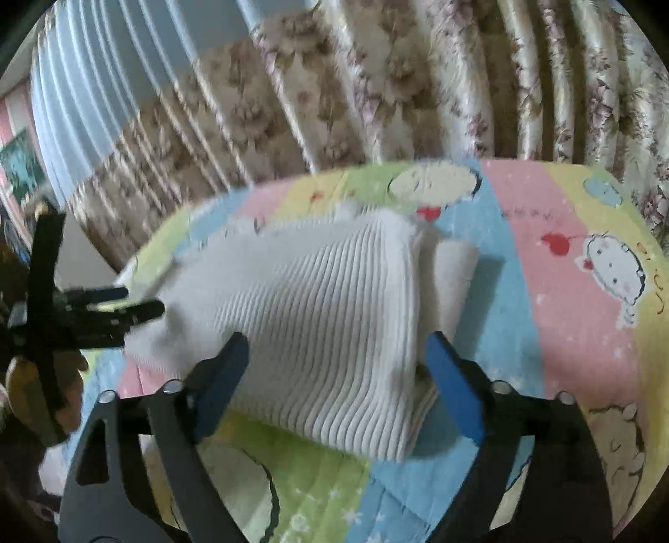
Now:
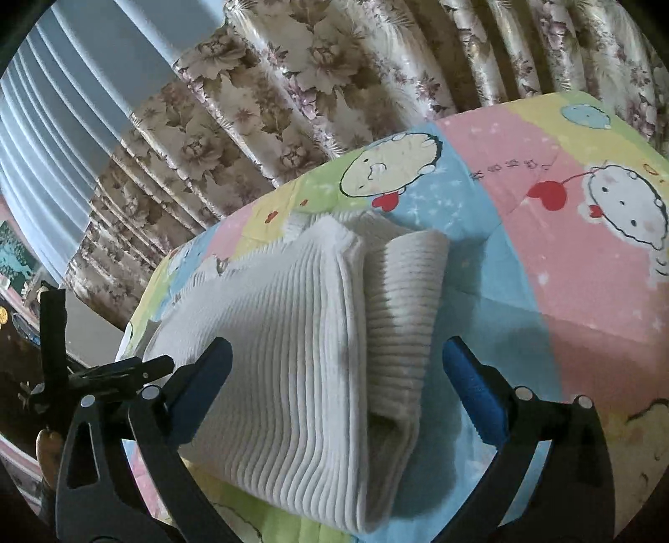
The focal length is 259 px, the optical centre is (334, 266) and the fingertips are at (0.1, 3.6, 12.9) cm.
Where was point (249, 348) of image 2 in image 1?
[293, 298]
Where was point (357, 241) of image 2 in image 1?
[417, 234]
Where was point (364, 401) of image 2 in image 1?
[412, 351]
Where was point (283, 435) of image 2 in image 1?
[328, 376]
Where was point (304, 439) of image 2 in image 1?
[350, 380]
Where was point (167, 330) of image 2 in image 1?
[191, 272]
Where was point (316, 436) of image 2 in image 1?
[364, 378]
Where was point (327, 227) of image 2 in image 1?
[387, 218]
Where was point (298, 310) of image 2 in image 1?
[354, 276]
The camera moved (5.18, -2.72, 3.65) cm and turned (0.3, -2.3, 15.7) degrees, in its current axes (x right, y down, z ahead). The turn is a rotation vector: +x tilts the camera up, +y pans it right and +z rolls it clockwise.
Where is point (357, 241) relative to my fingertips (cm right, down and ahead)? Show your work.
Match in image 1: (417, 234)
Lens distortion: small
Without the rotation = (417, 234) rotated by (-0.3, 2.3, -15.7) degrees = (417, 212)
Parallax in x = 417 − 357 = 60 px
Pixels from centre = 417 − 334 = 83 px
Depth = (focal length × move right − pixels from centre × move ahead) ÷ parallax = (259 × 5.18 − 83 × 3.65) ÷ 60 = (1341.62 − 302.95) ÷ 60 = 1038.67 ÷ 60 = 17.3 cm
Right of the camera = (x − centre x) × depth ÷ focal length = (357 − 334) × 17.3 ÷ 259 = 1.5 cm
Down from the camera = (y − centre y) × depth ÷ focal length = (241 − 266) × 17.3 ÷ 259 = -1.7 cm
Offset = (right, down, depth) − fingertips = (1.5, -1.7, 17.3) − (0.1, 3.6, 12.9) = (1.4, -5.3, 4.4) cm
Would closing now pinch that exact spot? no
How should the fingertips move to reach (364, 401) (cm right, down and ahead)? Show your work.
Match in image 1: (412, 351)
Lens distortion: noticeable, but triangulation still works here
Without the rotation = (412, 351) rotated by (-0.3, 2.3, -15.7) degrees = (444, 328)
Parallax in x = 444 − 364 = 80 px
Pixels from centre = 444 − 334 = 110 px
Depth = (focal length × move right − pixels from centre × move ahead) ÷ parallax = (259 × 5.18 − 110 × 3.65) ÷ 80 = (1341.62 − 401.5) ÷ 80 = 940.12 ÷ 80 = 11.8 cm
Right of the camera ≈ 1.5 cm
Down from the camera ≈ 6.9 cm
Offset = (right, down, depth) − fingertips = (1.5, 6.9, 11.8) − (0.1, 3.6, 12.9) = (1.4, 3.3, -1.1) cm
Would closing now pinch that exact spot? no
